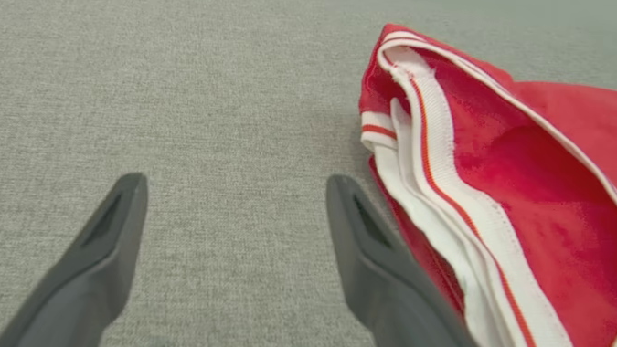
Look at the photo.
(1) Depth estimate for the spot at pixel (x=253, y=346), please.
(a) 150 mm
(b) 94 mm
(c) 239 mm
Solution: a
(2) Compared to the spot at pixel (x=378, y=256), how much farther from the lens is the spot at pixel (x=328, y=64)?
(a) 19 mm
(b) 90 mm
(c) 197 mm
(d) 42 mm
Solution: c
(3) Ranking the spot at pixel (x=129, y=99) and the spot at pixel (x=206, y=194) by distance from the camera, which comes out farther?
(a) the spot at pixel (x=129, y=99)
(b) the spot at pixel (x=206, y=194)
Solution: a
(4) Find the depth of the spot at pixel (x=66, y=111).
(a) 367 mm
(b) 201 mm
Solution: b
